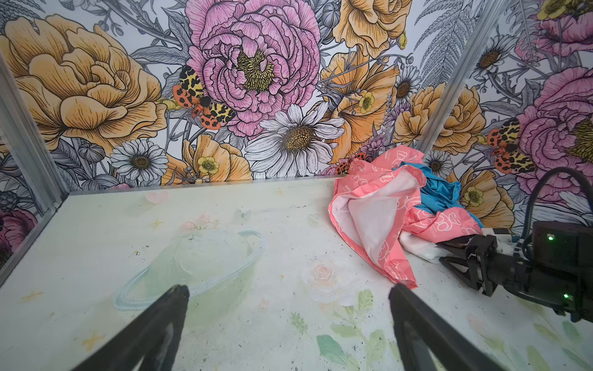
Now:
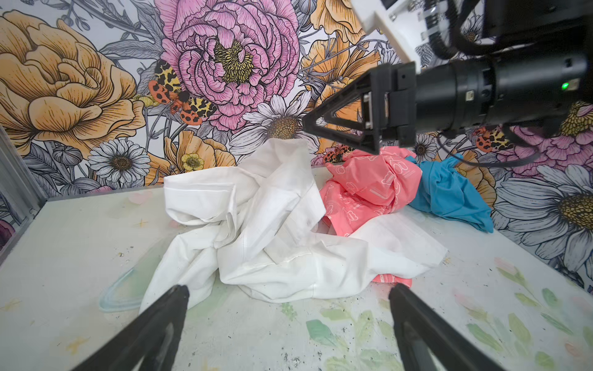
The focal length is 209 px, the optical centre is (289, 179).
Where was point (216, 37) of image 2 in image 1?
[240, 46]
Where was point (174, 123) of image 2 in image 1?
[194, 127]
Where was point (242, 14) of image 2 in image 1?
[267, 25]
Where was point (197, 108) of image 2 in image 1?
[217, 113]
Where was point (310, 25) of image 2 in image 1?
[332, 38]
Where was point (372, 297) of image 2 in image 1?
[383, 316]
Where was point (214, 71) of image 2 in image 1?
[236, 79]
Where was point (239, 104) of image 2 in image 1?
[257, 111]
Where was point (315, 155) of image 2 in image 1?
[328, 164]
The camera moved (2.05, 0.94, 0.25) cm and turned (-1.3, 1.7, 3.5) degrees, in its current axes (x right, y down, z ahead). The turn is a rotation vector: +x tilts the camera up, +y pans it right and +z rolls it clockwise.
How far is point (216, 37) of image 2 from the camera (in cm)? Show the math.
In image 1: (240, 46)
Lens distortion: small, but non-square pixels can throw off triangulation
Estimated depth ≈ 48.4 cm
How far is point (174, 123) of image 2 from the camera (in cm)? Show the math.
In image 1: (194, 127)
Lens distortion: small
Without the rotation = (194, 127) rotated by (1.3, -1.7, -3.5) degrees = (183, 127)
Parallax in x = 183 − 174 = 9 px, too small to triangulate
Estimated depth ≈ 54.1 cm
